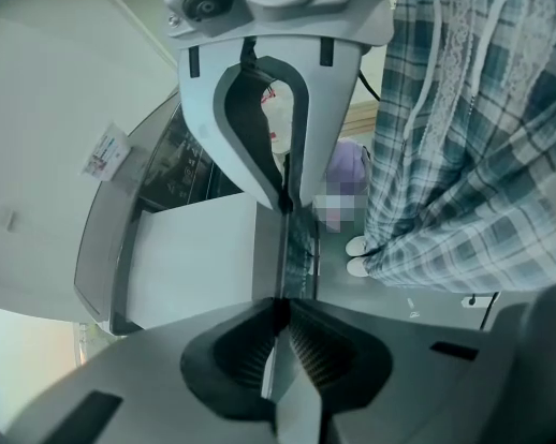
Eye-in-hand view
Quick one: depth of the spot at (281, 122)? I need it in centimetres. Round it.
107
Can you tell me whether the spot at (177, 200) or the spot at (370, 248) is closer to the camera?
spot at (177, 200)
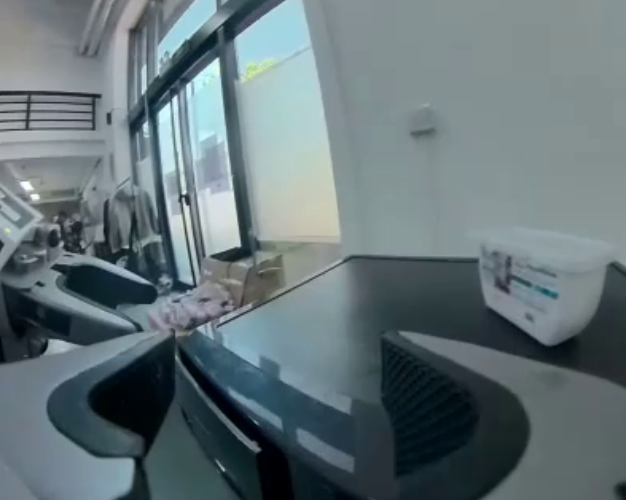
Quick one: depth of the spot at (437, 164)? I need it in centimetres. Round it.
76
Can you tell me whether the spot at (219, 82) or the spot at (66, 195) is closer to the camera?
spot at (219, 82)
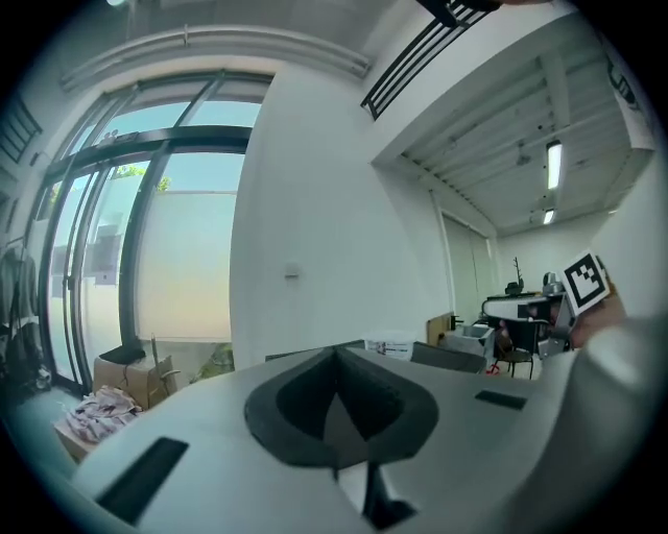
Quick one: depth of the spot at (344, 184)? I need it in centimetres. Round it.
125
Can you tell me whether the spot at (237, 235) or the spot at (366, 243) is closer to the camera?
spot at (237, 235)
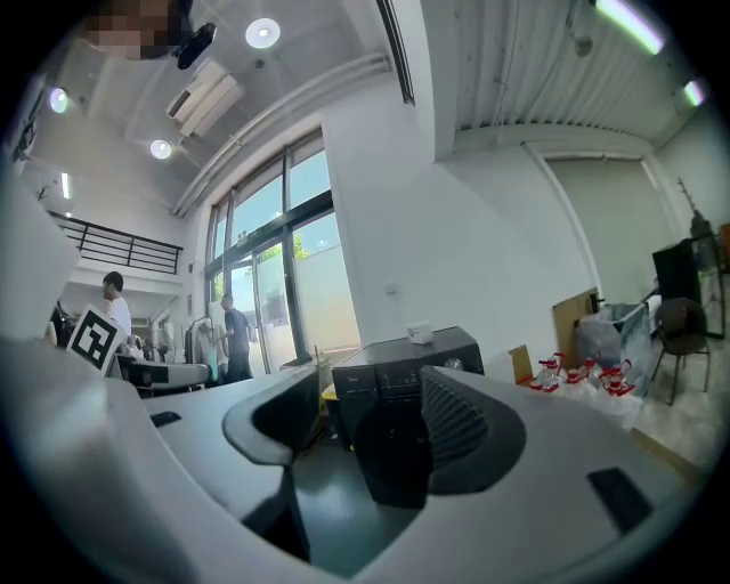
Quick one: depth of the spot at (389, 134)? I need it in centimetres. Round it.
165
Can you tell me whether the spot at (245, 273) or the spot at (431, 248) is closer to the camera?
spot at (431, 248)
